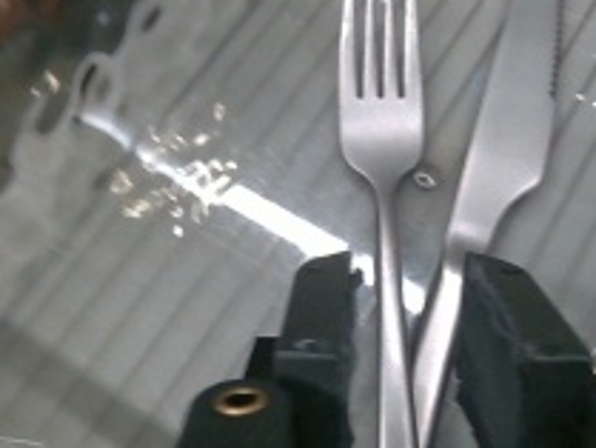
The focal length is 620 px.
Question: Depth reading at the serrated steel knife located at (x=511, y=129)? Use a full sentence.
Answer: The serrated steel knife located at (x=511, y=129) sits 0.171 meters from the camera.

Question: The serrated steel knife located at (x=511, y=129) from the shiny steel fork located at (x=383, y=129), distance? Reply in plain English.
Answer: Straight-line distance, the serrated steel knife located at (x=511, y=129) to the shiny steel fork located at (x=383, y=129): 0.036 meters.

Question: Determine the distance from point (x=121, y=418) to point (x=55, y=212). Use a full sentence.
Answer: The real-world distance between point (x=121, y=418) and point (x=55, y=212) is approximately 0.056 meters.

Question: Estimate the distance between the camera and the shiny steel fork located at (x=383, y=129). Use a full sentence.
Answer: From where the picture was taken, the shiny steel fork located at (x=383, y=129) is about 0.175 meters away.

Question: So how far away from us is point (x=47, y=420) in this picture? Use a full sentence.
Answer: The estimated depth of point (x=47, y=420) from the camera is 0.154 meters.

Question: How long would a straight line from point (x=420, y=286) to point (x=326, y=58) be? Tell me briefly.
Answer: The 3D distance between point (x=420, y=286) and point (x=326, y=58) comes to 0.074 meters.

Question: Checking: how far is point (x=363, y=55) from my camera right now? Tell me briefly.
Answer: The photo places point (x=363, y=55) at a depth of 0.187 meters.

